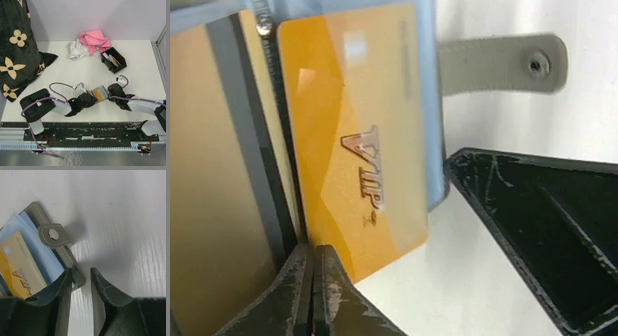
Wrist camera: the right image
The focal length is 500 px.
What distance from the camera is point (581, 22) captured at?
34.9 centimetres

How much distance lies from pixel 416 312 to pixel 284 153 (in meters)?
0.113

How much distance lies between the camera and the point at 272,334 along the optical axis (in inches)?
3.09

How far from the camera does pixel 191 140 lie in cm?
11.0

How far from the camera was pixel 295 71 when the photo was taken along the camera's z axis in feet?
0.439

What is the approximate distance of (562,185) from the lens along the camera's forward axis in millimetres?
184

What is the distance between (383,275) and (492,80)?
8.5 centimetres

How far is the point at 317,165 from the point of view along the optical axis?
0.144m

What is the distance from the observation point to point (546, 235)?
0.599 ft

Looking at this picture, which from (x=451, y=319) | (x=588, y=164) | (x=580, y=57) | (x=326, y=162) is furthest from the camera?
(x=580, y=57)

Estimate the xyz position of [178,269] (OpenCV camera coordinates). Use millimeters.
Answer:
(-50, 24, 110)

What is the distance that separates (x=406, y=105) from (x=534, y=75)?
0.051 metres

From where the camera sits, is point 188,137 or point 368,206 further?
point 368,206

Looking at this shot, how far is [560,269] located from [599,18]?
0.258m

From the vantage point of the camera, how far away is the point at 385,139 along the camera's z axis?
16.4cm

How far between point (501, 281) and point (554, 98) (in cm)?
11.7

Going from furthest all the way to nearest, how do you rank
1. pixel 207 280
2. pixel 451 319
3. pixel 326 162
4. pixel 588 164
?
1. pixel 451 319
2. pixel 588 164
3. pixel 326 162
4. pixel 207 280

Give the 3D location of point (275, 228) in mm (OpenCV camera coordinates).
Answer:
(-33, 17, 135)

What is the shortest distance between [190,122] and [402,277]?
122 mm

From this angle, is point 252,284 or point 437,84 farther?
point 437,84

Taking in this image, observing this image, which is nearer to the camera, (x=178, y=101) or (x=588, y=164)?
(x=178, y=101)

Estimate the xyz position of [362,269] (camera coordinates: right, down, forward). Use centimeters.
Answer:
(-1.1, 3.4, 16.3)

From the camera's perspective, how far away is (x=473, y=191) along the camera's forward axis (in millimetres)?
194
